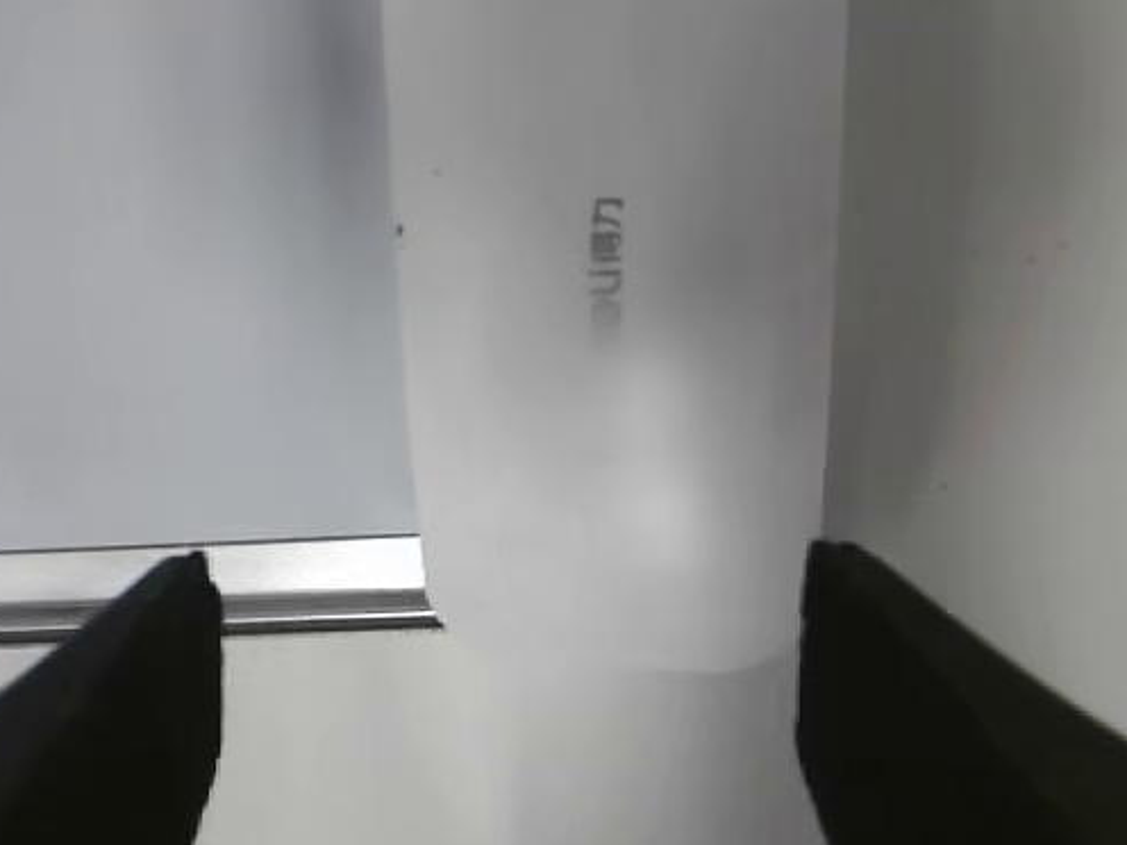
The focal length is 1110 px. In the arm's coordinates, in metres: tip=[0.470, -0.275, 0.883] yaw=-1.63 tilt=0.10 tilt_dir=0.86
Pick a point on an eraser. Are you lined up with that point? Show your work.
Eraser: pixel (614, 296)
Going straight down, the gripper lands at: (525, 450)
Offset right in the image ~ 0.013 m
Offset up in the image ~ 0.024 m
Image right, in the arm's axes = (cos(yaw), sin(yaw)) = (cos(-1.63), sin(-1.63)) = (-0.059, -0.998)
Image up, in the arm's axes = (-sin(yaw), cos(yaw)) = (0.998, -0.059)
Move = offset right * image right + offset up * image up = 0.013 * (-0.059, -0.998) + 0.024 * (0.998, -0.059) = (0.023, -0.014) m
Target = tip + move = (0.470, -0.275) + (0.023, -0.014) = (0.493, -0.289) m
Length of the move = sqrt(0.023**2 + (-0.014)**2) = 0.027 m
Lined up (within 0.02 m)? 0.027 >= 0.02, so no
